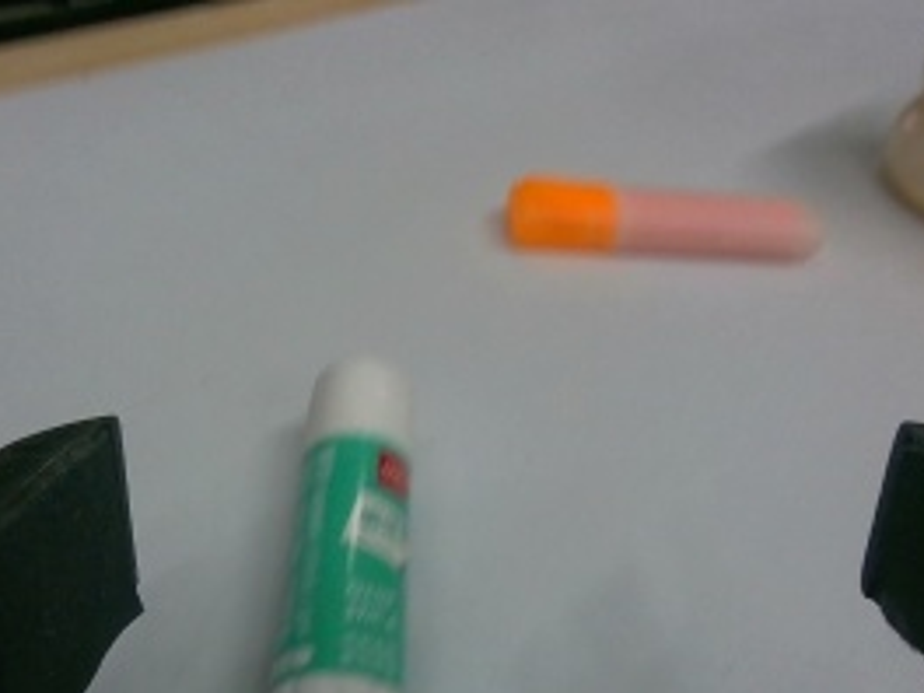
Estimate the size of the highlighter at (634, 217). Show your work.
Real span ≈ 11.6 cm
Opposite edges: (508, 209), (819, 230)
Apparent span = √((819 - 508)² + (230 - 209)²) = 312 px
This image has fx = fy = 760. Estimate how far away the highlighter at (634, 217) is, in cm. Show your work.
Depth = focal length × real span / apparent span = 760 × 11.6 / 312 = 28.3 cm
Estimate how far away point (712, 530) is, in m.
0.192
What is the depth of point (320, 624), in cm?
14.0
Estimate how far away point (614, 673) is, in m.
0.163
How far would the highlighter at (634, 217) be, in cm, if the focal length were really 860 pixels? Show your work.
Depth = focal length × real span / apparent span = 860 × 11.6 / 312 = 32.0 cm
